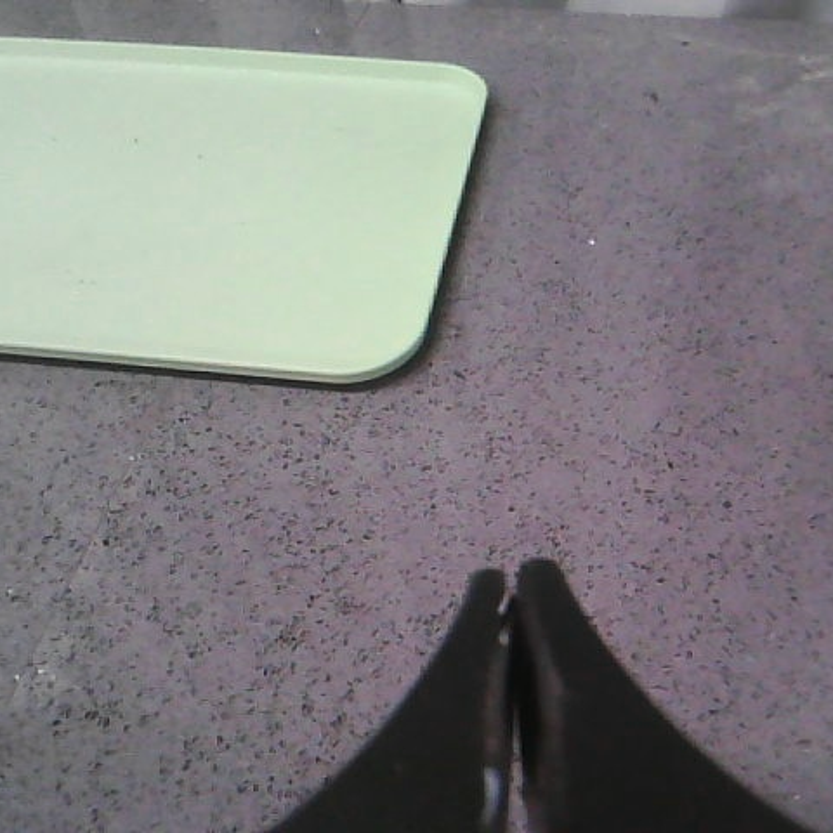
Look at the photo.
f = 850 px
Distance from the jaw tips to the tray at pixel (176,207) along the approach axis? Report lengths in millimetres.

Approximately 355 millimetres.

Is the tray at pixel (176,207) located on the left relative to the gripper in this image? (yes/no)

yes

